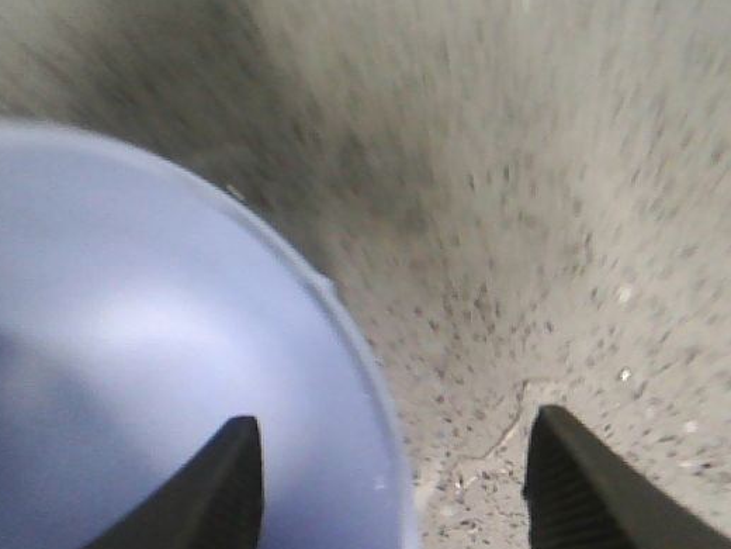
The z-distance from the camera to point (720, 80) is 18.1 cm.
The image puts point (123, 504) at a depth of 19.8 cm.
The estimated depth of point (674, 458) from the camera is 18.3 cm.
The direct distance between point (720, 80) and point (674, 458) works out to 10.2 cm.
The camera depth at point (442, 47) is 19.3 cm.
